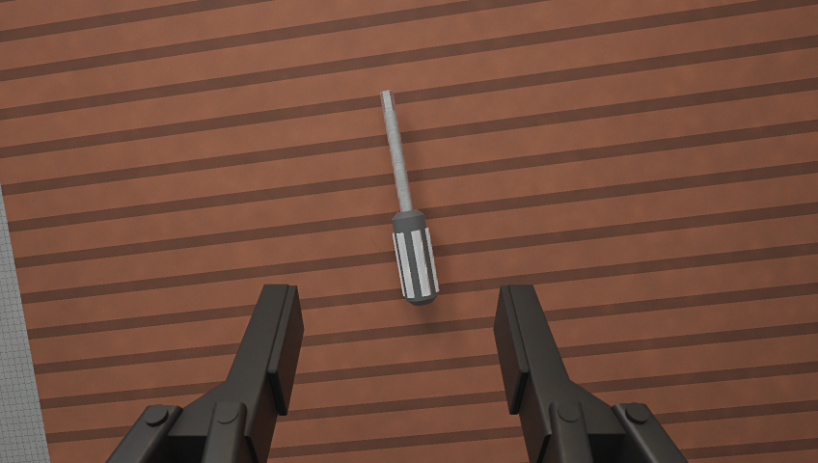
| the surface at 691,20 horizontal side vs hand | right |
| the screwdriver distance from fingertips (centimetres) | 9.9 |
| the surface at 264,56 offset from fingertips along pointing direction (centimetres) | 15.7 |
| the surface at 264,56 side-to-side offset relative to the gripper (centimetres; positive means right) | -6.9 |
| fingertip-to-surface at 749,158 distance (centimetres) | 20.7 |
